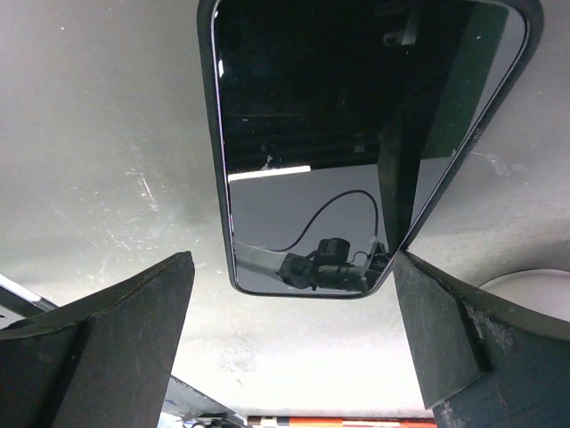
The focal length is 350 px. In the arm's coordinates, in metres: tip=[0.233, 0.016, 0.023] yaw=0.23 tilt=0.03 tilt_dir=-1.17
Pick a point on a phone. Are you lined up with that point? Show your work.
Phone: pixel (303, 107)
Going straight down, the gripper lands at: (291, 241)
Offset right in the picture ≈ 0.004 m
Offset up in the picture ≈ 0.070 m
Picture right, in the arm's axes = (cos(yaw), sin(yaw)) = (cos(0.23), sin(0.23)) = (0.974, 0.228)
Picture up, in the arm's axes = (-sin(yaw), cos(yaw)) = (-0.228, 0.974)
Move = offset right × picture right + offset up × picture up = 0.004 × (0.974, 0.228) + 0.070 × (-0.228, 0.974) = (-0.012, 0.069) m
Target = tip + move = (0.233, 0.016) + (-0.012, 0.069) = (0.221, 0.085) m
Distance to move = √((-0.012)² + 0.069²) = 0.070 m
Lined up (within 0.02 m)? 0.070 ≥ 0.02, so no
